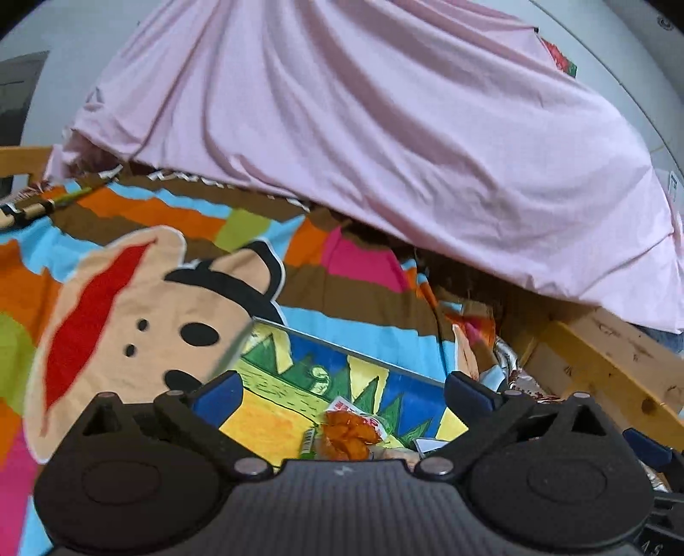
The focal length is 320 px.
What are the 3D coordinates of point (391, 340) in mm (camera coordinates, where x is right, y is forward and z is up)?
(61, 403, -55)

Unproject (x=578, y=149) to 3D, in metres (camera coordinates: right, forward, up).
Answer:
(0.439, 0.423, 0.277)

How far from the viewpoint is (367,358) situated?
36.6 centimetres

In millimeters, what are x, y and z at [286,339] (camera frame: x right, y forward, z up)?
(-67, 360, -49)

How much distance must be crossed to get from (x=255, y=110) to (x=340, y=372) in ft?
1.644

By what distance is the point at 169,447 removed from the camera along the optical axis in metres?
0.059

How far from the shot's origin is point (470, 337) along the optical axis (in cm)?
52.5

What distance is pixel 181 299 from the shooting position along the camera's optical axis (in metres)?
0.322

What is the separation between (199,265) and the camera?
1.124 feet

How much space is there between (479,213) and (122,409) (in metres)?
0.531

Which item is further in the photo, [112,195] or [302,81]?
[302,81]

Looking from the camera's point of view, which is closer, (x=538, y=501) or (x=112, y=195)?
(x=538, y=501)

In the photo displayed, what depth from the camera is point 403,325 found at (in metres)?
0.420

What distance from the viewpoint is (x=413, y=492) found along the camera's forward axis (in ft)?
0.169

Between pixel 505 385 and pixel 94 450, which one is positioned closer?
pixel 94 450

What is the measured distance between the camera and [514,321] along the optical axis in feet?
2.120

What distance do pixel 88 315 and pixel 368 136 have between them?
50.0 centimetres

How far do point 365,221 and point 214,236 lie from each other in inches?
9.33

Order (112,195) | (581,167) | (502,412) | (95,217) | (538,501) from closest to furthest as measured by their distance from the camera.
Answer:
(538,501)
(502,412)
(95,217)
(112,195)
(581,167)

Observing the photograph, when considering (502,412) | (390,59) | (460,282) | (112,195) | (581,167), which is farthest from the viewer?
(460,282)

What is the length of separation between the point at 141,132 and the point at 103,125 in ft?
0.305

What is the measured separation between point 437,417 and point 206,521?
36.5cm

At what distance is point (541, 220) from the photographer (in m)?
0.461
